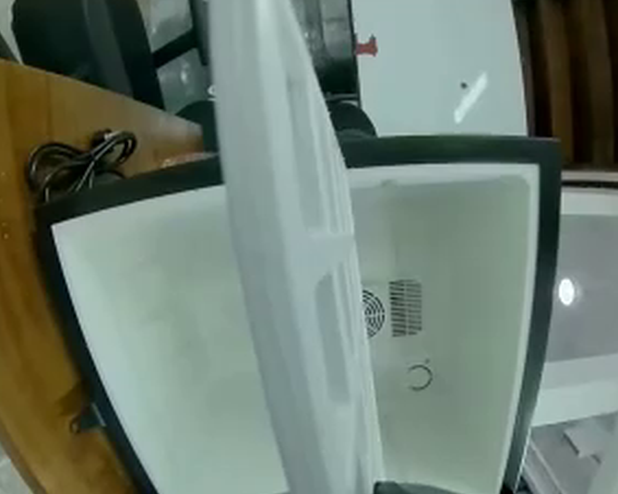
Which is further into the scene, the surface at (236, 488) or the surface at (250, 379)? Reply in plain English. The farther one is the surface at (250, 379).
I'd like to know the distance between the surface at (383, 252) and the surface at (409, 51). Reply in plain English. Looks like 159.6 centimeters.
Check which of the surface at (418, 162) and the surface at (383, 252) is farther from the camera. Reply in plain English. I'd go with the surface at (383, 252).
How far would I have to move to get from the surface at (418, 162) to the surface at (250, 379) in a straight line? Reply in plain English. Around 41.8 centimeters, point to point.
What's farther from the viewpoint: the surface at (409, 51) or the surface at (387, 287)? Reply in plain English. The surface at (409, 51) is deeper.
